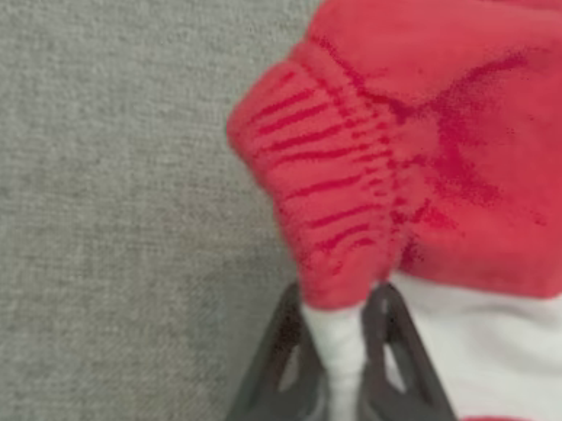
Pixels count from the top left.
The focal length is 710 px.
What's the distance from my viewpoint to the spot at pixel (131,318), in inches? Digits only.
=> 5.0
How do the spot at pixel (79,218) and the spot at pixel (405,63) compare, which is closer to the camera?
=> spot at pixel (405,63)
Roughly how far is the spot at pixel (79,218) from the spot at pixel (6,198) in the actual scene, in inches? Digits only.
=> 0.5
